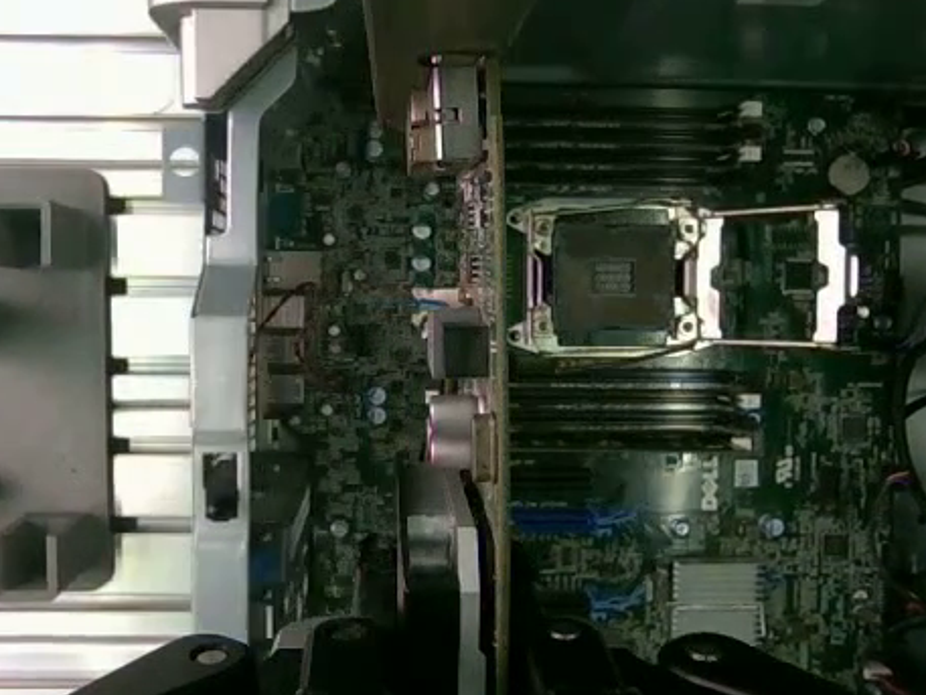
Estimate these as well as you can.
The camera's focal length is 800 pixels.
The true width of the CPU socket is 68 mm.
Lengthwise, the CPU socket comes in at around 139 mm.
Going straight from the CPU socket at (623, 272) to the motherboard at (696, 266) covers 33 mm.
